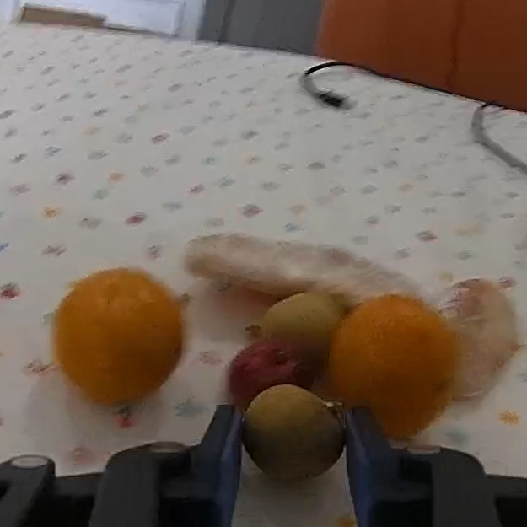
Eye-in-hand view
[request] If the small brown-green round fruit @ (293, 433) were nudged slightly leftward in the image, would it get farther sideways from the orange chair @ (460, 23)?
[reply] yes
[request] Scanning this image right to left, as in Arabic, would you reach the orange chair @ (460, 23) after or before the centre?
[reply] before
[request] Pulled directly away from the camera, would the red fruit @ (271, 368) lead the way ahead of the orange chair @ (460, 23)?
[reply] no
